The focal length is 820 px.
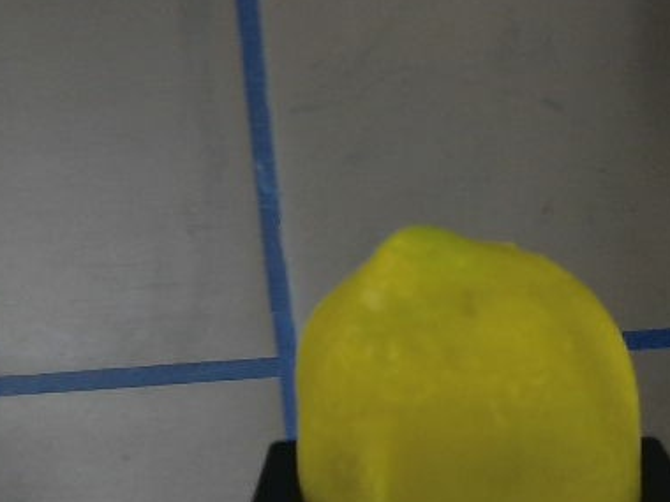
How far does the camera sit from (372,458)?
0.429 feet

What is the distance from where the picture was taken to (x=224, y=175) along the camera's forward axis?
0.37 m

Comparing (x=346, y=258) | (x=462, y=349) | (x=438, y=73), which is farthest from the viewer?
(x=346, y=258)

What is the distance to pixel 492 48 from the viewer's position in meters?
0.35

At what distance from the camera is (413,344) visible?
132 millimetres

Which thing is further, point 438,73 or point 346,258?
point 346,258

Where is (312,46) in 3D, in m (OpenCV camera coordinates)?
(-0.010, -0.089, 0.353)

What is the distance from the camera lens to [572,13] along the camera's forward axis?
34.3 cm

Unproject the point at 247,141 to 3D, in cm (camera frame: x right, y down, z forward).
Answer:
(-3.9, -4.9, 36.6)

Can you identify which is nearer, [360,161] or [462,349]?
[462,349]

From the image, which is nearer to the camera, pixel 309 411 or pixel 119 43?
pixel 309 411

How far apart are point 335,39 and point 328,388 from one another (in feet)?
0.80

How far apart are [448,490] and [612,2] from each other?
0.904ft

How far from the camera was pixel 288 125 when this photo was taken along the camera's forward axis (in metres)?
0.36

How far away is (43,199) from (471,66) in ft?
0.66

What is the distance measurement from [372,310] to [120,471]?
1.019ft

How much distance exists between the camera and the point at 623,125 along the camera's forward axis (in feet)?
1.16

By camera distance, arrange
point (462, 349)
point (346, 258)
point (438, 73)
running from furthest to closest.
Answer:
point (346, 258) > point (438, 73) > point (462, 349)

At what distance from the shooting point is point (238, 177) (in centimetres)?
37.1

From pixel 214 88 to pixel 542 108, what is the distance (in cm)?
14.5

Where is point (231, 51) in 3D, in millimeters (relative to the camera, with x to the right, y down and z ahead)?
(-45, -87, 356)

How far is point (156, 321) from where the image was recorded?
1.283 ft

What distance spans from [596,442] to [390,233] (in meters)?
0.25
